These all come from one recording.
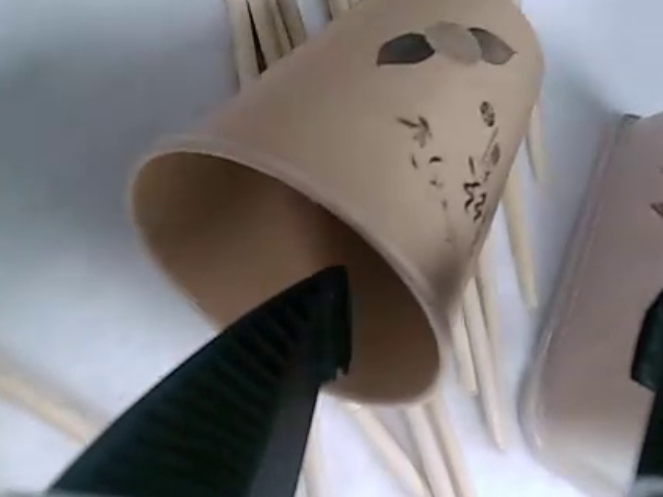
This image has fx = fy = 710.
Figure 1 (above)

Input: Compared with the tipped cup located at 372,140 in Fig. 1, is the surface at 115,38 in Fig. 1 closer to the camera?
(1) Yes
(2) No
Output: (2) No
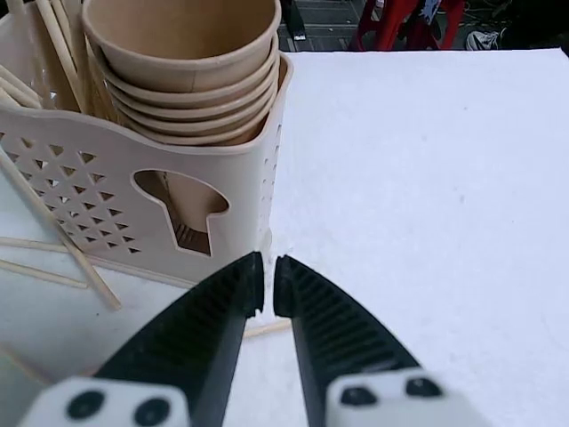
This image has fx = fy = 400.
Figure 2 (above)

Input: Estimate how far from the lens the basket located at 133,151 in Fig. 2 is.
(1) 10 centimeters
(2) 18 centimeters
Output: (2) 18 centimeters
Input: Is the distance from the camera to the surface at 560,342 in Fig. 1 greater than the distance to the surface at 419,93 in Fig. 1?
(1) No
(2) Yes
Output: (2) Yes
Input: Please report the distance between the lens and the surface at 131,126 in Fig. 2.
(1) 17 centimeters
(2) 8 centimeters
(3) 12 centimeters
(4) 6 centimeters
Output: (1) 17 centimeters
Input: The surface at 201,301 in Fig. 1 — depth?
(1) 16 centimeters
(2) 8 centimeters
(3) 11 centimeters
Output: (1) 16 centimeters
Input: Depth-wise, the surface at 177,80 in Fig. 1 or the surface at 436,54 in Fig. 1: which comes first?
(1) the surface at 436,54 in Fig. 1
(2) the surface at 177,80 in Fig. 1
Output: (1) the surface at 436,54 in Fig. 1
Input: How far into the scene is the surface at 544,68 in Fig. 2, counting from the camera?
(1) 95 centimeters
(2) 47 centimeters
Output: (2) 47 centimeters
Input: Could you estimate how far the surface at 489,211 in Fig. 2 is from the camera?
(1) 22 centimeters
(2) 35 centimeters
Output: (2) 35 centimeters
